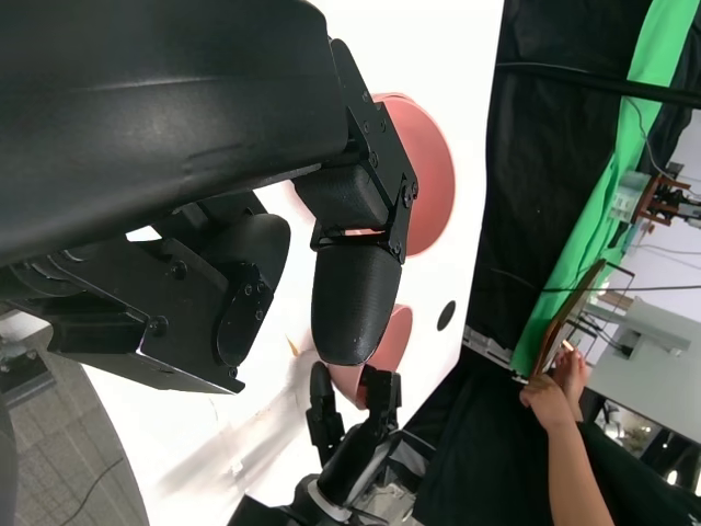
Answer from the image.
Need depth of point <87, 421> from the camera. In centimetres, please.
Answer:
Approximately 108.3 centimetres.
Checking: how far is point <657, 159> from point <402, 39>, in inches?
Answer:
Approximately 39.1 inches.
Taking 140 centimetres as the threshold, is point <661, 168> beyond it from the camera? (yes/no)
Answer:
No.
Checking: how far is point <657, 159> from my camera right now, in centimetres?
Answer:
Approximately 107.3 centimetres.
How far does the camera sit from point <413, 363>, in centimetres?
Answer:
Approximately 71.4 centimetres.
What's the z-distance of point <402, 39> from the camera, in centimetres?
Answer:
Approximately 38.2 centimetres.
